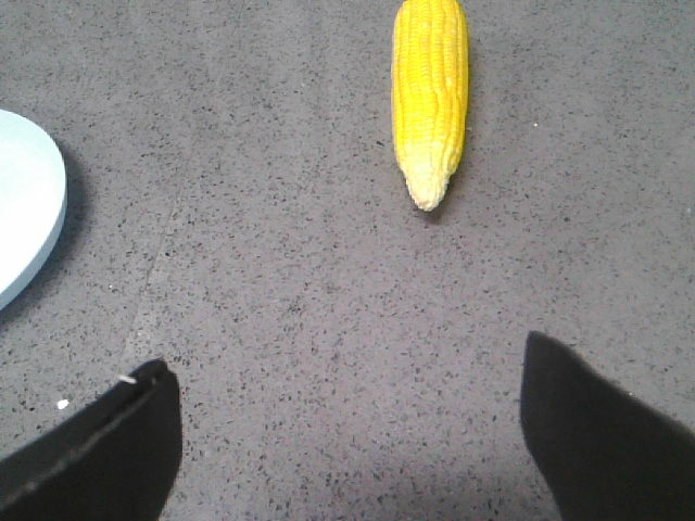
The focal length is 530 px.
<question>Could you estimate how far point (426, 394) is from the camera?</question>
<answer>I'd say 261 mm.</answer>
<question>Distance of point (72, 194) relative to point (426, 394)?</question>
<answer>247 mm</answer>
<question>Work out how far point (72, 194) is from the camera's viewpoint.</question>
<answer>337 mm, roughly.</answer>
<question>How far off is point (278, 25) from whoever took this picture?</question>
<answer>Around 438 mm.</answer>
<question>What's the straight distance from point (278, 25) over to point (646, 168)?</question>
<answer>About 294 mm.</answer>
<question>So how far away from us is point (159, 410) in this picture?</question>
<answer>Point (159, 410) sits about 104 mm away.</answer>
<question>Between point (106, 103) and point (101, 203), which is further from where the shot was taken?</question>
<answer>Point (106, 103) is deeper.</answer>
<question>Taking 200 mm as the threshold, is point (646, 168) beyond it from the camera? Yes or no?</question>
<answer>Yes.</answer>
